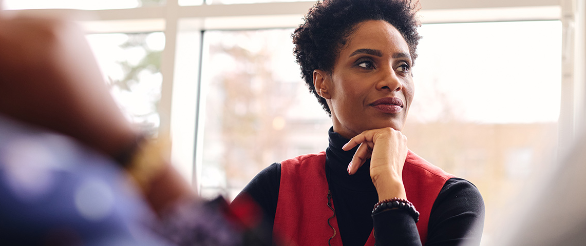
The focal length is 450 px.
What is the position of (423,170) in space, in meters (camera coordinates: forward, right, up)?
(1.00, 0.30, -0.11)

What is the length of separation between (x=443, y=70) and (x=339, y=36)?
932mm

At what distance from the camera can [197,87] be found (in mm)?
2327

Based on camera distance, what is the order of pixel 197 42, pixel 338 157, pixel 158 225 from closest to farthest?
pixel 158 225, pixel 338 157, pixel 197 42

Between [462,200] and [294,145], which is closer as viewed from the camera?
[462,200]

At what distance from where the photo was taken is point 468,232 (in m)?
0.84

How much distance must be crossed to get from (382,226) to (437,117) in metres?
1.31

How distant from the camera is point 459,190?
92 centimetres

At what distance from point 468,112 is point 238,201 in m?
1.82

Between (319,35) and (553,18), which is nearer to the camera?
(319,35)

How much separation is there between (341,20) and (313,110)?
0.92 meters

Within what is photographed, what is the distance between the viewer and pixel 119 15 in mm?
2248

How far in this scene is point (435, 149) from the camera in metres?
1.94

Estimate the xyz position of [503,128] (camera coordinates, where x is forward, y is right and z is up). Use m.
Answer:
(1.84, 0.90, -0.02)

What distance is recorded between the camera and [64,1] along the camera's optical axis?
70 cm

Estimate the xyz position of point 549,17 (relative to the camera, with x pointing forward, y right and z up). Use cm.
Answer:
(185, 109, 45)

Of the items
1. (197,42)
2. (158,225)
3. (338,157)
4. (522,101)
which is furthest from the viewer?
(197,42)

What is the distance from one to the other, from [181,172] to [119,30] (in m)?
2.31

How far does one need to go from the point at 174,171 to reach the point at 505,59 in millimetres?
1937

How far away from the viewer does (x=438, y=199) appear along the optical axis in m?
0.91

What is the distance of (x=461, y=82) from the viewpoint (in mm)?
1917

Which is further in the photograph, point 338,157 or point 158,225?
point 338,157

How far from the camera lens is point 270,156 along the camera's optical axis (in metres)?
2.11
